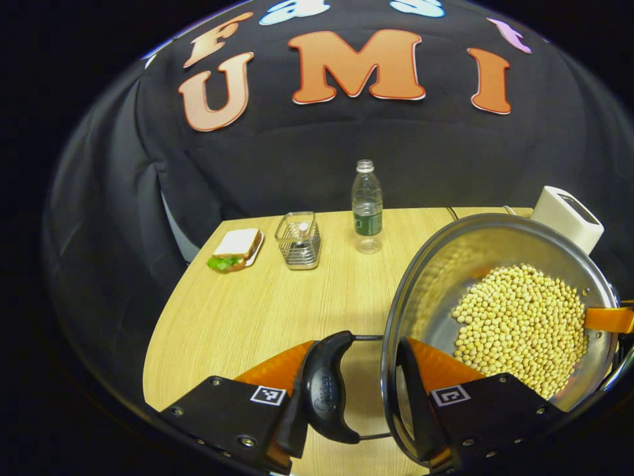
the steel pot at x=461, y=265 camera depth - 18 centimeters
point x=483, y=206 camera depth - 53 centimeters
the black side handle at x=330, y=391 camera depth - 8 centimeters
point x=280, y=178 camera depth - 62 centimeters
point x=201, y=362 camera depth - 28 centimeters
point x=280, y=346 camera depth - 30 centimeters
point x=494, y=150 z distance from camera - 39 centimeters
